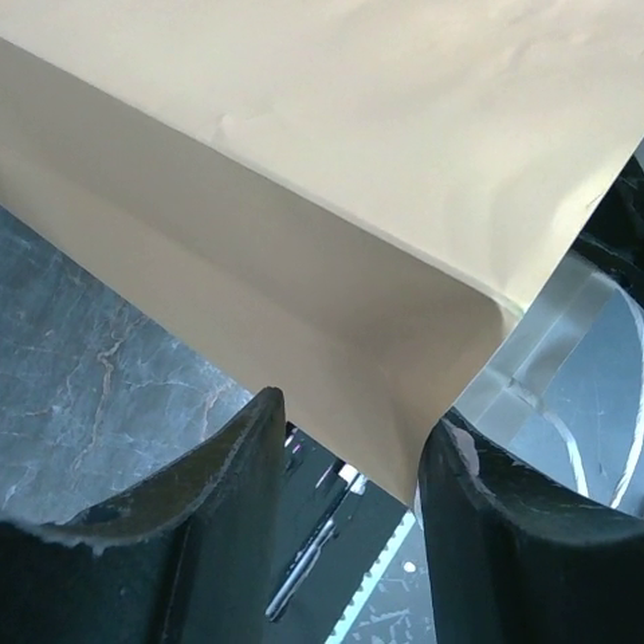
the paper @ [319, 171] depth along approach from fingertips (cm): 0.9
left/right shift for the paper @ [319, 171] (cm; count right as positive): -0.4
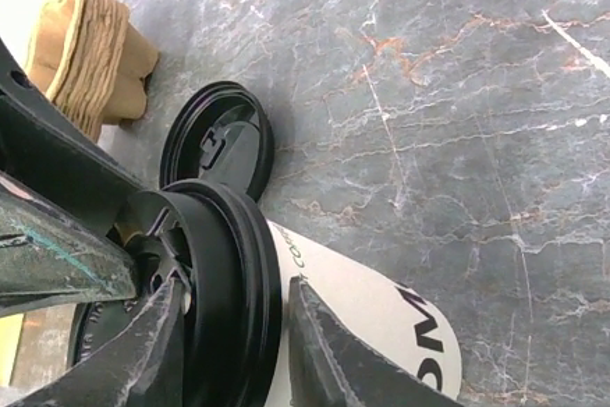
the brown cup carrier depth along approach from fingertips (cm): 28.7
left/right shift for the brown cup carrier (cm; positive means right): -11.0
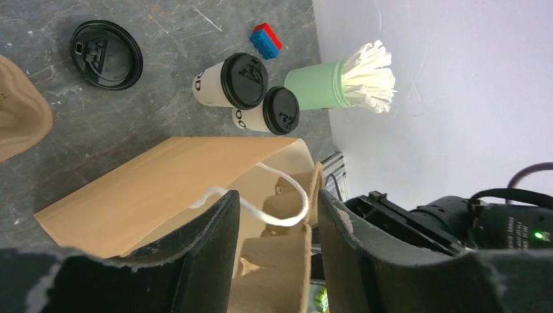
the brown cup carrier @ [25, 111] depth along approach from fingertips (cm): 14.0
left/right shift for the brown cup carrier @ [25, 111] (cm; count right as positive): -25.9
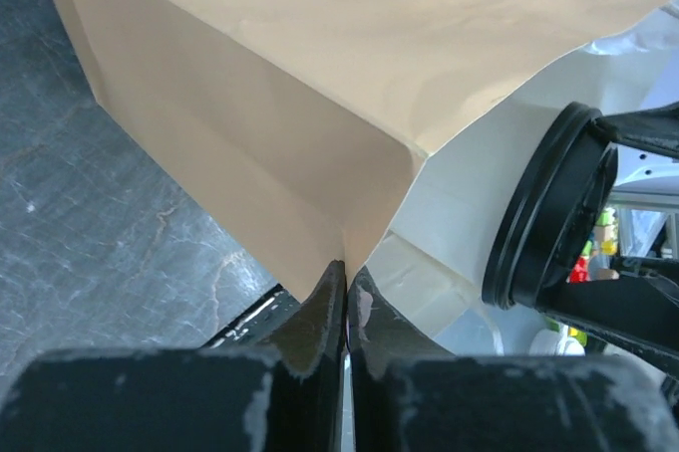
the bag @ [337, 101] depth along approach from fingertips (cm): 1.0
